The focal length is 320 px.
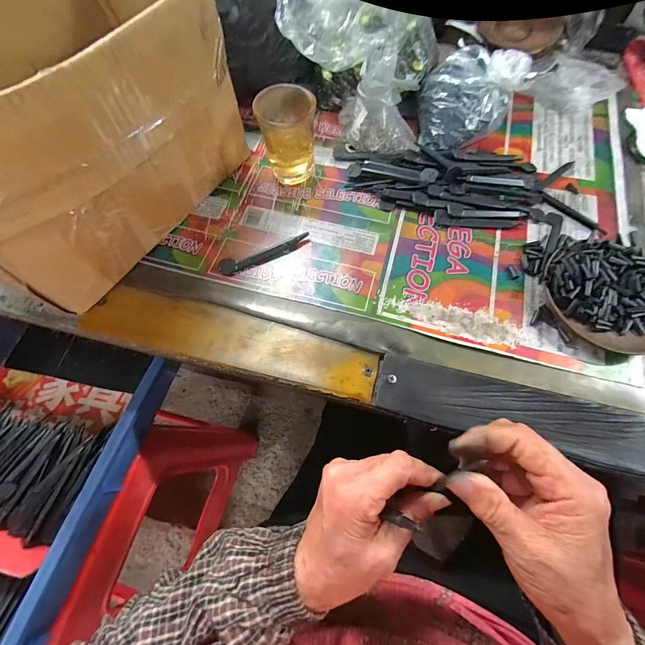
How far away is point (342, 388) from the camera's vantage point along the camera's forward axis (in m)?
0.281

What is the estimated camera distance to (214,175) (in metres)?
0.355

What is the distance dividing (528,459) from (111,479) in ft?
1.367

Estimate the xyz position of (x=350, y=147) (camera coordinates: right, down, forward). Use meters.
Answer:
(0.035, -0.219, 0.397)

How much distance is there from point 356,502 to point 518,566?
3.69 inches

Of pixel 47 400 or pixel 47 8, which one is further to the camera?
pixel 47 400

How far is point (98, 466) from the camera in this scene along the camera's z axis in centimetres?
34.3

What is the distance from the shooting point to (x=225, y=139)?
1.114ft

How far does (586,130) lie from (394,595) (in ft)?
1.915

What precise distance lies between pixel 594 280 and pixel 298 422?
76.1cm

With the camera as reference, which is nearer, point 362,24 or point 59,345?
point 362,24

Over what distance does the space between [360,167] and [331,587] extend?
1.269ft

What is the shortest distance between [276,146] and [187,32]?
0.398ft

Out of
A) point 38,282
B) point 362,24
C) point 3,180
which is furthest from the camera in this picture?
point 362,24

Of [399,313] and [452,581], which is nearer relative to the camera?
[399,313]

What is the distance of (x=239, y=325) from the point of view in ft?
1.002

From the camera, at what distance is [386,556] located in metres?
0.197

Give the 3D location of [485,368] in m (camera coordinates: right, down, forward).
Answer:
(0.147, 0.041, 0.286)

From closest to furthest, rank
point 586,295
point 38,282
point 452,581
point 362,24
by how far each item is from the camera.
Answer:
point 38,282, point 586,295, point 362,24, point 452,581

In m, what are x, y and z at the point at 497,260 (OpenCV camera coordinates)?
(0.182, -0.065, 0.331)

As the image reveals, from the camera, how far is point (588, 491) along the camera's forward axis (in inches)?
6.77

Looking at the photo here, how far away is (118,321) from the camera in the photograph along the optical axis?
0.314 meters

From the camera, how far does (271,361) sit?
0.950 feet
